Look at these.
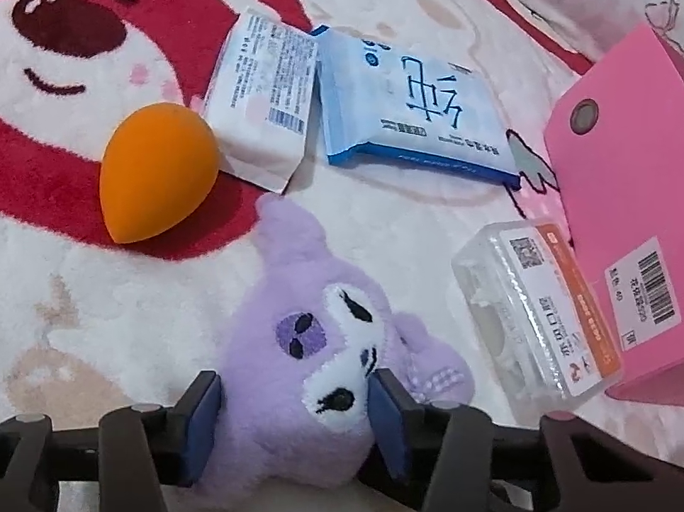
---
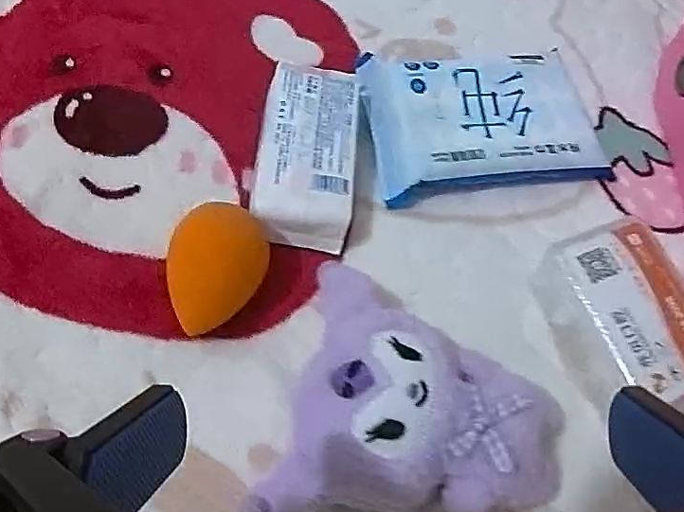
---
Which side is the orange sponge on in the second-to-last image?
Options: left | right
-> left
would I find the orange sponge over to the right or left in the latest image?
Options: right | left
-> left
